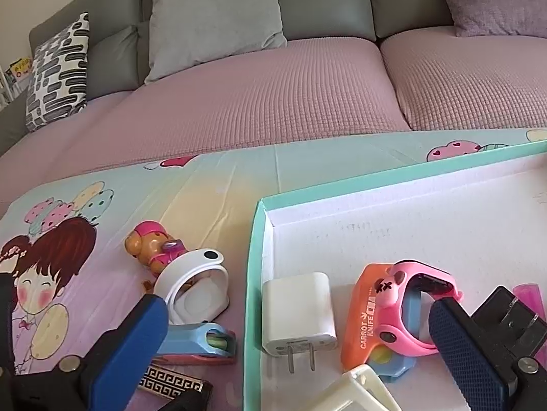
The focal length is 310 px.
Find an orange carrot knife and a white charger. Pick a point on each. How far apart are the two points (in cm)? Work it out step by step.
Orange carrot knife: at (367, 317), depth ~ 16.2 cm
White charger: at (299, 313), depth ~ 16.9 cm
Difference in the image plane ~ 3.7 cm
Depth difference = 16.9 - 16.2 = 0.7 cm
Total distance = sqrt(difference in the image plane**2 + depth difference**2) = sqrt(3.7**2 + 0.7**2) = 3.8 cm
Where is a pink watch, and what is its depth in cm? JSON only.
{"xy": [413, 312], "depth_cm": 15.9}
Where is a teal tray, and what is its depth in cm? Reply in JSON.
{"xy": [257, 253], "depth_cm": 21.7}
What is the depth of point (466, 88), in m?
0.388
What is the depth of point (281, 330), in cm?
16.3
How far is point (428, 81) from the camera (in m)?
0.440
